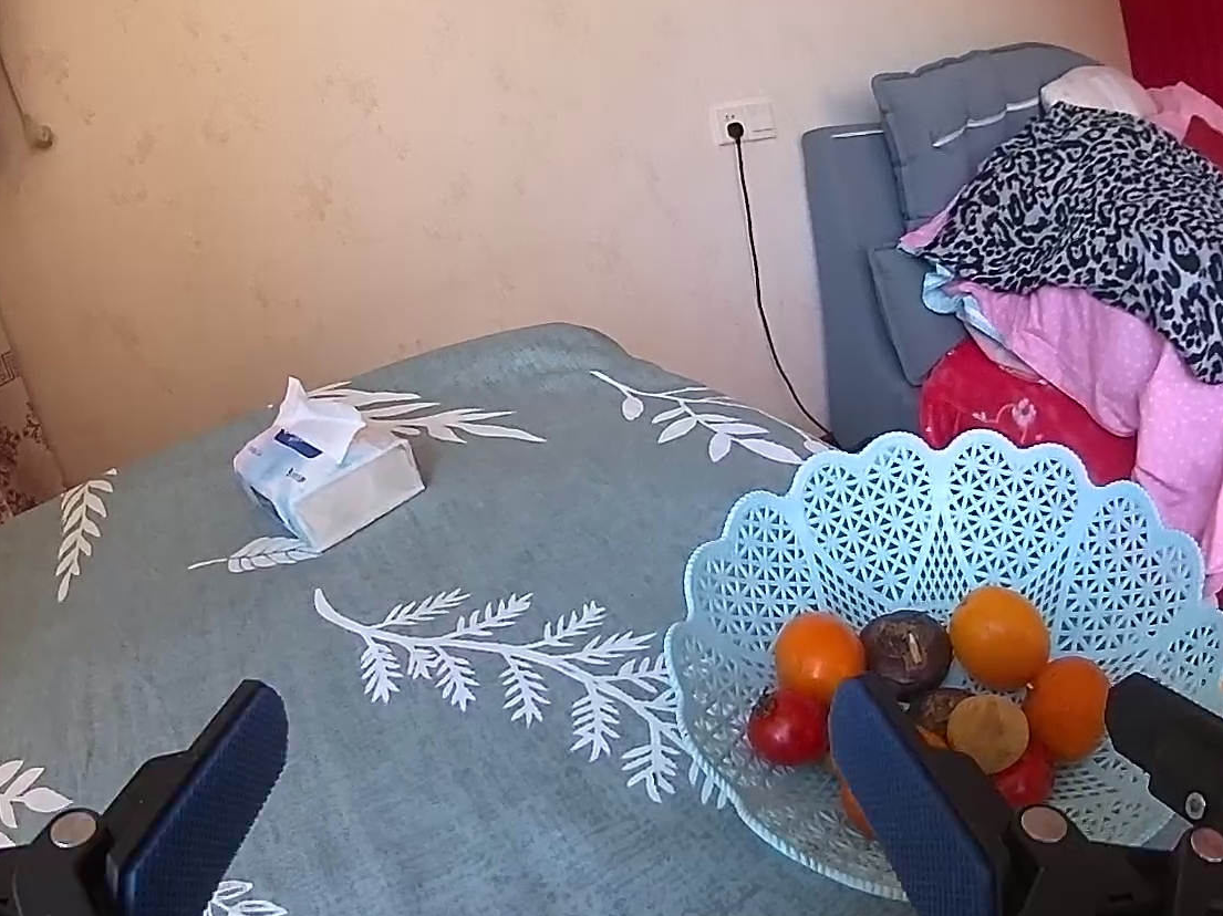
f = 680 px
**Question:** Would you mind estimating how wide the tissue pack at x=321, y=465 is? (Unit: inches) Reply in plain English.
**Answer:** The width across the tissue pack at x=321, y=465 works out to 3.4 in.

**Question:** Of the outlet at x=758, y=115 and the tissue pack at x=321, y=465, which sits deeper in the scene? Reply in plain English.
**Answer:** Of the two, the outlet at x=758, y=115 and the tissue pack at x=321, y=465, the farther is the outlet.

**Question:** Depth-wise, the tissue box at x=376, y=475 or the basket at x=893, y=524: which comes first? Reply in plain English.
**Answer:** Between the tissue box at x=376, y=475 and the basket at x=893, y=524, the one that comes first in depth is the basket.

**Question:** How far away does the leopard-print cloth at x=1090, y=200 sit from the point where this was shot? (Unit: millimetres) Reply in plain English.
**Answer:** Looking through the camera, the leopard-print cloth at x=1090, y=200 is about 954 mm away.

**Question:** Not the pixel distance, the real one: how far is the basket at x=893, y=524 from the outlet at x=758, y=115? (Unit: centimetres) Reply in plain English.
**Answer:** As the crow flies, the basket at x=893, y=524 to the outlet at x=758, y=115 is 139.5 cm.

